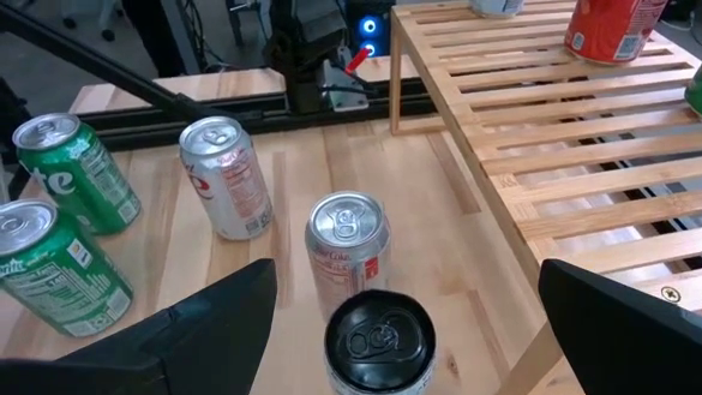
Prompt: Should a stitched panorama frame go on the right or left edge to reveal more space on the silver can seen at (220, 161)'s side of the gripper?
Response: left

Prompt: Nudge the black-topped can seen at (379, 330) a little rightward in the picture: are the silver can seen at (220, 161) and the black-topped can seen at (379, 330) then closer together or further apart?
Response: further apart

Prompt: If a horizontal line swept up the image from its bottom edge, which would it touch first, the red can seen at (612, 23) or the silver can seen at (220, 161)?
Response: the silver can

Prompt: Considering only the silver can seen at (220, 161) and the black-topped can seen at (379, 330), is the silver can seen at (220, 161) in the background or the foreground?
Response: the background

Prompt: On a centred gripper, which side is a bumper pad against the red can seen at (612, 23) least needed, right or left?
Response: left

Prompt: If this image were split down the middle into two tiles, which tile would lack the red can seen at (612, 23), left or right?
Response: left

